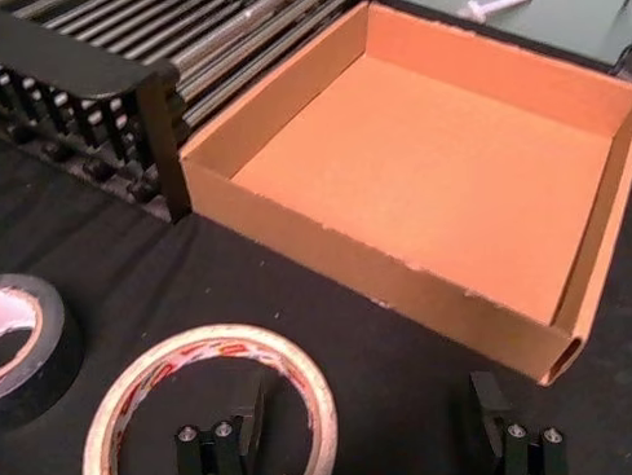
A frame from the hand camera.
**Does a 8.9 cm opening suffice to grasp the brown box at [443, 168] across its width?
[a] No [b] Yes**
a

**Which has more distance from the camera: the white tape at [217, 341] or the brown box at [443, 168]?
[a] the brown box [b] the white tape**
a

